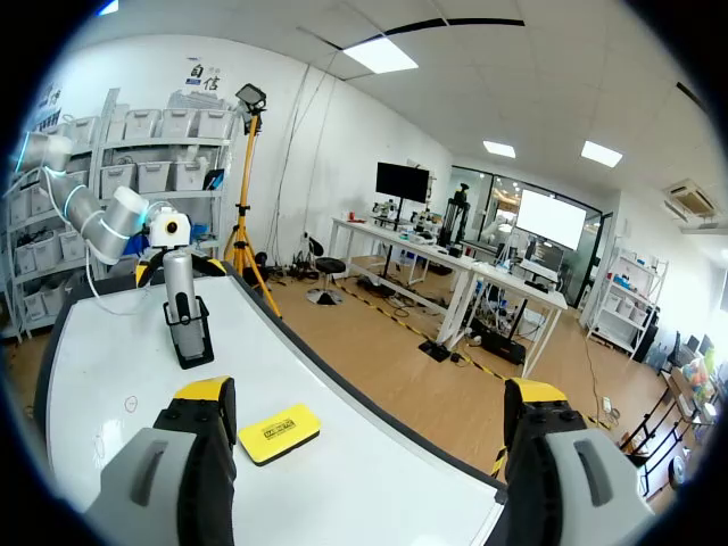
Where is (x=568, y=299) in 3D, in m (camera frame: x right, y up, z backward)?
(4.602, -0.490, -4.153)

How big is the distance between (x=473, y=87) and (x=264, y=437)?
3260mm

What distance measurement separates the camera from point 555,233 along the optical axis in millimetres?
1519

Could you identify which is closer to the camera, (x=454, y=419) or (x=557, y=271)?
(x=454, y=419)

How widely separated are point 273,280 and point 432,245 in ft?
5.63

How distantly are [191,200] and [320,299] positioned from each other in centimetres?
164.8

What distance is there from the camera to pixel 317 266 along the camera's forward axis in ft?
7.00

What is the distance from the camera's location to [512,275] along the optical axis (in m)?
1.74

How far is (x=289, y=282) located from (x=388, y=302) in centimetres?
110.7

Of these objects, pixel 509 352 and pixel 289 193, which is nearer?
pixel 509 352

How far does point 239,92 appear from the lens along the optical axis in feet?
3.68

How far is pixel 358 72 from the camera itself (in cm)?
214.8

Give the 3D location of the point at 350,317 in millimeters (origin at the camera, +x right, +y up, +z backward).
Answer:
(-173, -352, -2130)

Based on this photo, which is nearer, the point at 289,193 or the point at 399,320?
the point at 399,320

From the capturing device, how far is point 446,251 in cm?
194.7

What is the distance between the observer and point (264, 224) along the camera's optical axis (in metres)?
2.47

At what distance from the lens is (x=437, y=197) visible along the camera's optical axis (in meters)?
5.41

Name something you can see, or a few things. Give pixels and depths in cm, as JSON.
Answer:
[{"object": "eraser", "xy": [279, 432], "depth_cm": 24.2}]
